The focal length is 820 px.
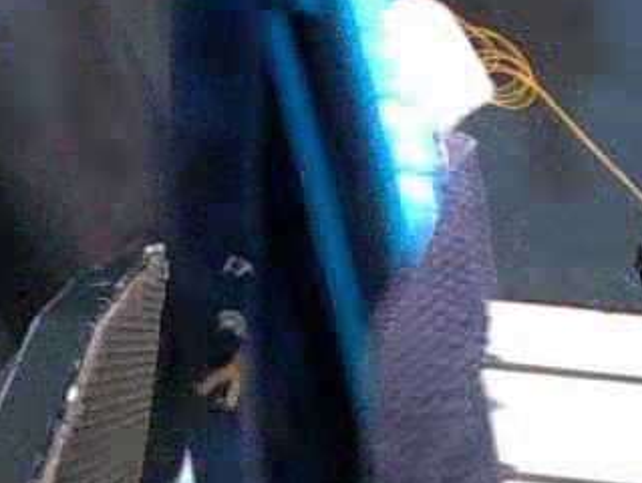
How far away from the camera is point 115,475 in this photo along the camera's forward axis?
90mm

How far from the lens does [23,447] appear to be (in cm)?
7.5

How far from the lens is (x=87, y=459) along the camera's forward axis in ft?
0.266

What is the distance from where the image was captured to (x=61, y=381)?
80 millimetres

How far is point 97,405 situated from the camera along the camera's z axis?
83mm

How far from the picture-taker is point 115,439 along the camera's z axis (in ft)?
0.293

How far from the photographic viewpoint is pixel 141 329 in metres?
0.100

